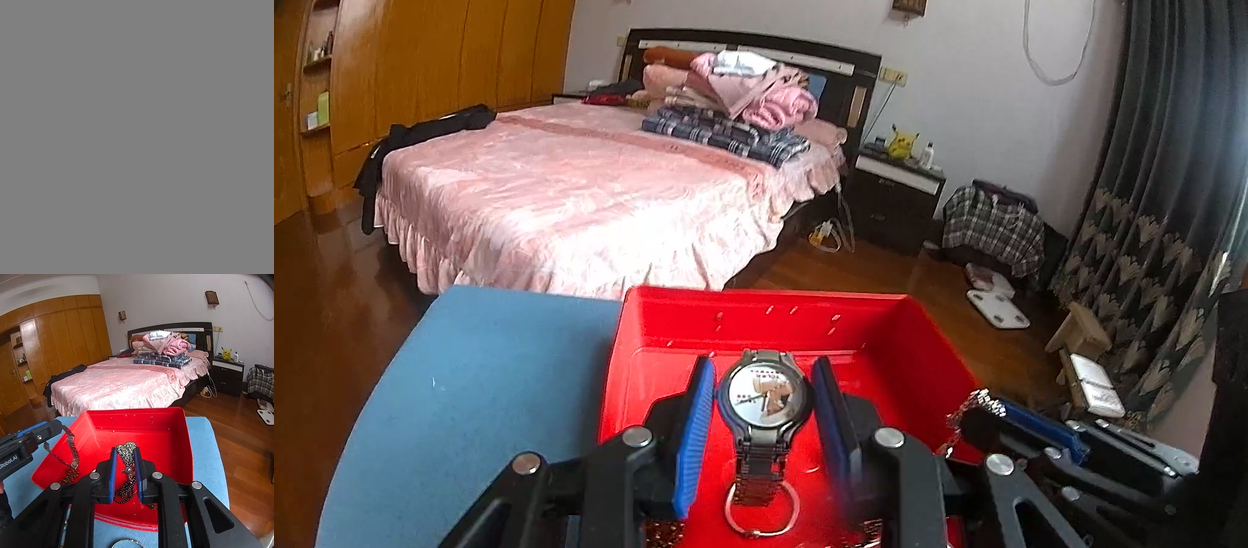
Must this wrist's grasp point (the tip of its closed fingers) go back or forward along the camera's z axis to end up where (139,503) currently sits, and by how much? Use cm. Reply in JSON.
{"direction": "forward", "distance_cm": 4.1}

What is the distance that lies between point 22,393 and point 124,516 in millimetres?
3726

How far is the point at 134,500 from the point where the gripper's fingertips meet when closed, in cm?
11.1

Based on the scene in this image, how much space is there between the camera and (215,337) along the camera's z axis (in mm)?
1545

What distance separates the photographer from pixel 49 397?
1.595 m

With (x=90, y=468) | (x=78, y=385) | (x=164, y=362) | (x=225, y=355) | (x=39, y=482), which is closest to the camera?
(x=39, y=482)

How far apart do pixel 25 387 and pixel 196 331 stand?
3813mm

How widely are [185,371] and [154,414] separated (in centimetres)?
113.0

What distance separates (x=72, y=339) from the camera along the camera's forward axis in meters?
2.590

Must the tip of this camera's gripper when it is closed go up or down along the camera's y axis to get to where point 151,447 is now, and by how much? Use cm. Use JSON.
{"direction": "down", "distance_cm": 3.7}

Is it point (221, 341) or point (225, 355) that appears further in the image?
point (221, 341)

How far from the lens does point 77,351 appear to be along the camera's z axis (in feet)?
9.252

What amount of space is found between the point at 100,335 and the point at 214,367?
3.036 meters

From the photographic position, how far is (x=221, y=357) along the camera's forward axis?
1505 mm

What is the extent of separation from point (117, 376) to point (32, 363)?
8.229ft

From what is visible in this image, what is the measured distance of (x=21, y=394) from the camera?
2351 mm

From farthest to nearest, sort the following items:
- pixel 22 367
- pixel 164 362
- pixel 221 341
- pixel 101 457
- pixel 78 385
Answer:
pixel 22 367
pixel 221 341
pixel 164 362
pixel 78 385
pixel 101 457

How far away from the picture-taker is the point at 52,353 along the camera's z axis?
2.345m

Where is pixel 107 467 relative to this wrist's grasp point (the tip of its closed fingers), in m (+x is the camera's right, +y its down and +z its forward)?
(-0.009, -0.005, -0.046)

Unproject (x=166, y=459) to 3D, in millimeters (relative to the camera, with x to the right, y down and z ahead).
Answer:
(60, 96, 244)

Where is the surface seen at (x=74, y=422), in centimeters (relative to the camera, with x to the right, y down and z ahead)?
(-14.7, 2.7, 28.2)

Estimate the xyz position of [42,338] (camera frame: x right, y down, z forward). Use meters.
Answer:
(-2.089, -1.718, 2.044)

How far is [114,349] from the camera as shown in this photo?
3418mm

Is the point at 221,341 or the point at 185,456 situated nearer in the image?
the point at 185,456

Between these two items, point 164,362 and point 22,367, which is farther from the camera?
point 22,367

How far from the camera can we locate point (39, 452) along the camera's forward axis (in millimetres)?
289

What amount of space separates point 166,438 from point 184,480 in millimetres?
131
